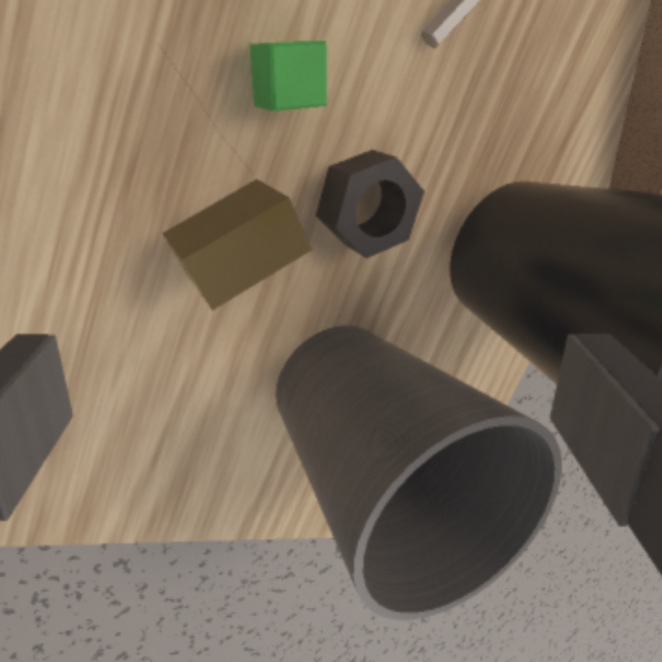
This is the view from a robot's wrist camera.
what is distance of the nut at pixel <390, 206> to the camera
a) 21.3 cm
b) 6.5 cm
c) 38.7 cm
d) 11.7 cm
a
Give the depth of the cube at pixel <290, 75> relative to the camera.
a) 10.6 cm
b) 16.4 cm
b
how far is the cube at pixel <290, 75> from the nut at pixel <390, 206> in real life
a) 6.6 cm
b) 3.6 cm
a
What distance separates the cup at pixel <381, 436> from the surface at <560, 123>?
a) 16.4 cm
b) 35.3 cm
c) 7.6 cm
a
